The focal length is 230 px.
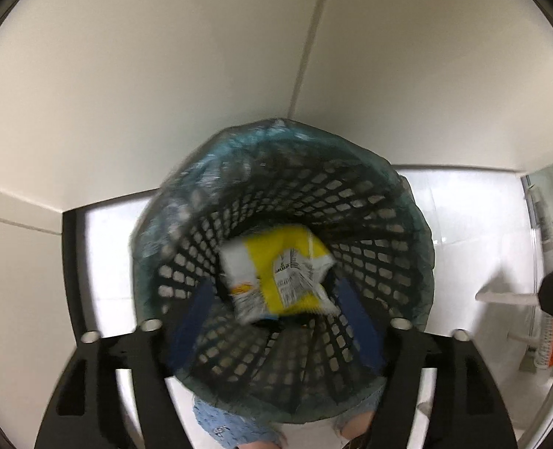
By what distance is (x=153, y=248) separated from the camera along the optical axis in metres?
0.153

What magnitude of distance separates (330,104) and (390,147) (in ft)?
0.516

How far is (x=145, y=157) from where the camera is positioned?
0.221 meters

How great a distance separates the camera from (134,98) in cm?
13.0

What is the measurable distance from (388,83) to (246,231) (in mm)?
324

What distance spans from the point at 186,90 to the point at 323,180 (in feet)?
0.568

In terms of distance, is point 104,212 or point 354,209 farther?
point 104,212

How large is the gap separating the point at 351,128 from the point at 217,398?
1.006 feet

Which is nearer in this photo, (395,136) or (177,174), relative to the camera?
(177,174)

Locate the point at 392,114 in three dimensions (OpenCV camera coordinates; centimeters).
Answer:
(12.8, -12.1, 20.5)

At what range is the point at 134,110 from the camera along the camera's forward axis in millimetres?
143

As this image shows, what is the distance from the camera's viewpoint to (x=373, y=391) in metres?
0.160

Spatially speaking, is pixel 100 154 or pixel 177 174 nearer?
pixel 177 174

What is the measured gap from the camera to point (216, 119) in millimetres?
187

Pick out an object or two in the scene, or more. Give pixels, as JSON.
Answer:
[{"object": "yellow wrapper", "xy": [277, 274]}]

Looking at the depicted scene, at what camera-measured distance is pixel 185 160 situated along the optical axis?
171mm

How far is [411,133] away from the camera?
0.248 meters

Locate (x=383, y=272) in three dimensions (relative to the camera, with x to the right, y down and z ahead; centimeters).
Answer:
(12.8, 5.7, 24.7)
